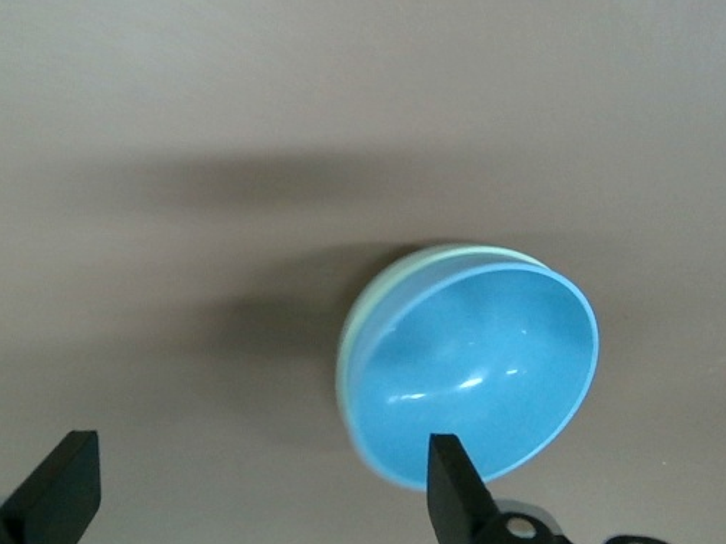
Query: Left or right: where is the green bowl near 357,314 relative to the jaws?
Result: right
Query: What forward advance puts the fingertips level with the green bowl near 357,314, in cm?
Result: 13.1
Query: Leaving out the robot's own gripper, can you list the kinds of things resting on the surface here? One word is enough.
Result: Bowls
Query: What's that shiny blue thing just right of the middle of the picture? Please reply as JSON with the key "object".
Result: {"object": "bowl"}
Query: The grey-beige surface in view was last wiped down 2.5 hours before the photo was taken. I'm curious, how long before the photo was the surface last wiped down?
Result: It was last wiped down 2.5 hours before the photo.
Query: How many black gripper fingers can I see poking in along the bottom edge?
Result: There are two black gripper fingers along the bottom edge.
